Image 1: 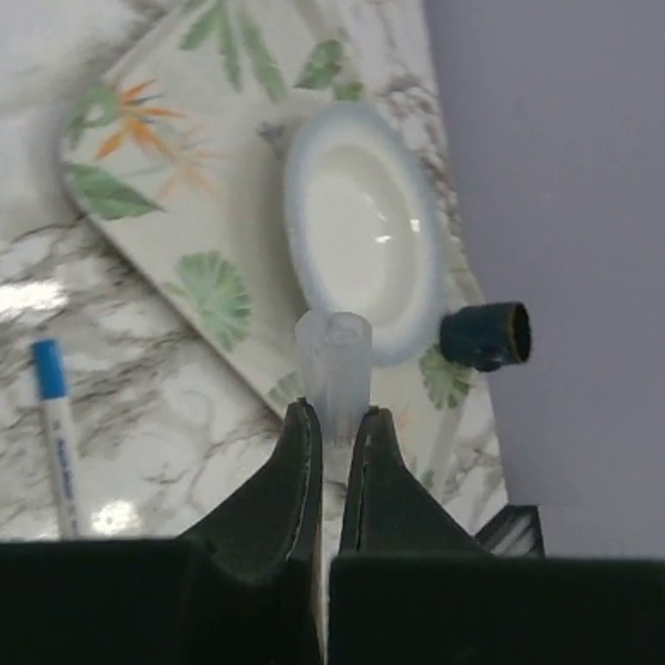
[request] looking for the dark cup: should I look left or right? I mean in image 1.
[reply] Right
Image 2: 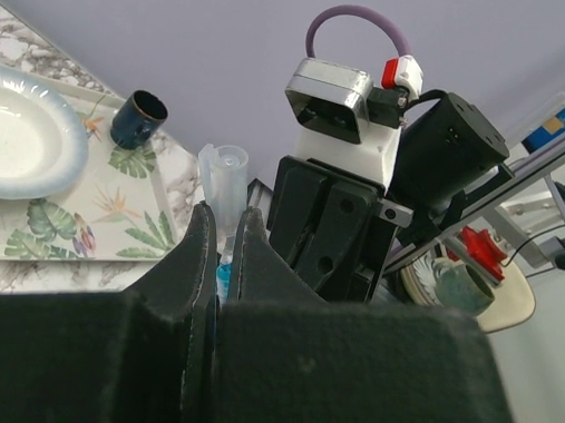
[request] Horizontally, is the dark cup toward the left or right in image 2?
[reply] Left
